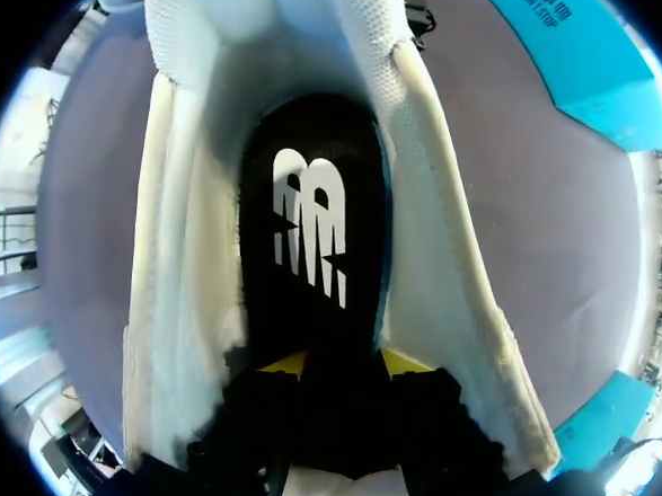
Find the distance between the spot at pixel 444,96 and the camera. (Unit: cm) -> 12 centimetres.
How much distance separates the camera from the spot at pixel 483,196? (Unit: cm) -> 12 centimetres.
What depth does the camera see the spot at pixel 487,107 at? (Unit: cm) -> 12 centimetres.
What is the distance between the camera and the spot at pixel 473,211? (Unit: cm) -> 12 centimetres.
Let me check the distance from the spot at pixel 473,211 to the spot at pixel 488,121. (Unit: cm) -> 7 centimetres.
